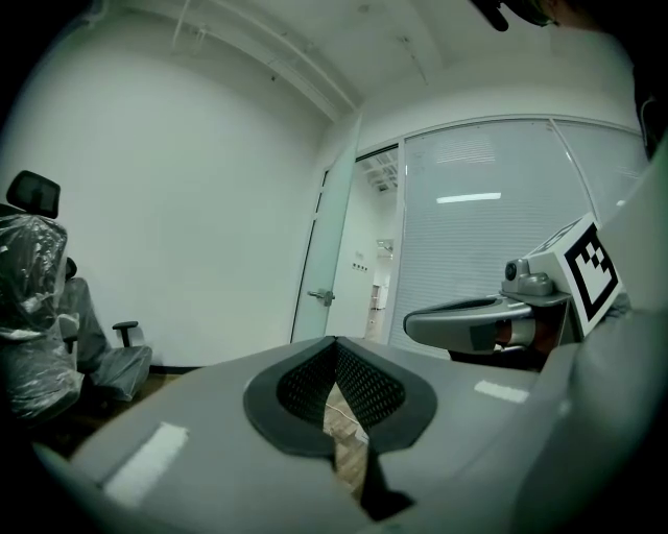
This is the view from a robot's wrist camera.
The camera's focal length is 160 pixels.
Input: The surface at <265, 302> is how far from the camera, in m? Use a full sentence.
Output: Measured from the camera, the surface at <265, 302> is 1.395 m away.
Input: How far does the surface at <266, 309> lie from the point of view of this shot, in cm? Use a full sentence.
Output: Looking through the camera, the surface at <266, 309> is about 140.1 cm away.
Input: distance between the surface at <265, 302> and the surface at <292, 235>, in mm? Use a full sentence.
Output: In the real scene, the surface at <265, 302> and the surface at <292, 235> are separated by 728 mm, point to point.
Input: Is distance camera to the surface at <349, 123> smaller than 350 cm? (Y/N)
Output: Y.
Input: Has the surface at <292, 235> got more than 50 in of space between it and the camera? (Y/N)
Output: Y.
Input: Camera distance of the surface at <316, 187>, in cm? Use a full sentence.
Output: The camera sees the surface at <316, 187> at a depth of 161.3 cm.
